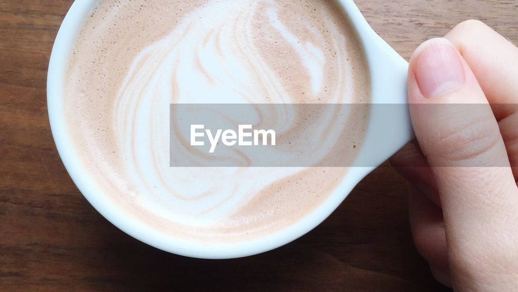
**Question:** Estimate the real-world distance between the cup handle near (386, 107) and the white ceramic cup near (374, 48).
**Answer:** around 0.02 metres

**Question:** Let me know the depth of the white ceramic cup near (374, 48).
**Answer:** around 0.20 metres

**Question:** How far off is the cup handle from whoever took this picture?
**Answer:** around 0.20 metres

